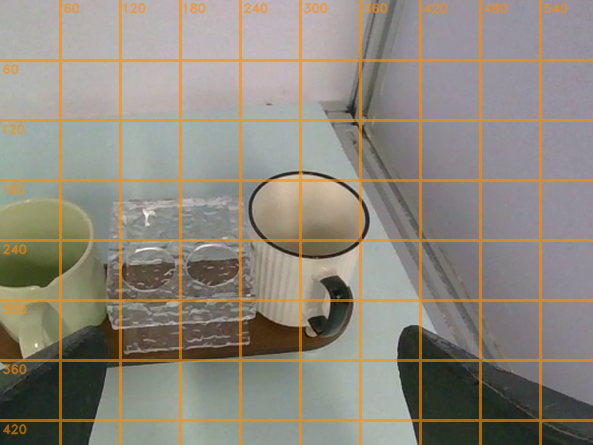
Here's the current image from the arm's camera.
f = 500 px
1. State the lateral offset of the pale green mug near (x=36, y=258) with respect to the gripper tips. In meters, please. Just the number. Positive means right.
-0.169
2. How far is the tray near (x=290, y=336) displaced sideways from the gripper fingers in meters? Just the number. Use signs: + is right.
+0.032
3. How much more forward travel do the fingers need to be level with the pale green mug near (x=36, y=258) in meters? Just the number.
0.176
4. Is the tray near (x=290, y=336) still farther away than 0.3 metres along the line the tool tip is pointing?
No.
